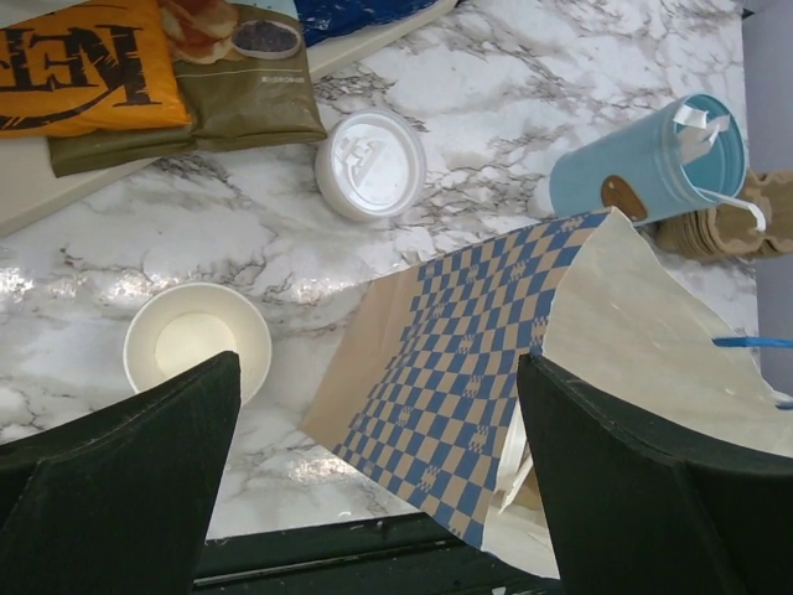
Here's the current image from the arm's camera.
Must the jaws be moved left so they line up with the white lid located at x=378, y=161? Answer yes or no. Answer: Yes.
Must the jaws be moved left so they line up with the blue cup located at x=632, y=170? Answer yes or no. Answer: No.
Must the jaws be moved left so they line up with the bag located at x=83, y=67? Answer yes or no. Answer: Yes.
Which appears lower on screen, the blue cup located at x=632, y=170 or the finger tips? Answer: The finger tips.
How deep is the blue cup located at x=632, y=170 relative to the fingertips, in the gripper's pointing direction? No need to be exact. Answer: About 31 cm.
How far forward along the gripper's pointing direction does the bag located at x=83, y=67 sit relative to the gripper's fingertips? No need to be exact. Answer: About 23 cm.
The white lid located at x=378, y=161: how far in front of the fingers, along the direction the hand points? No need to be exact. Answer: About 29 cm.
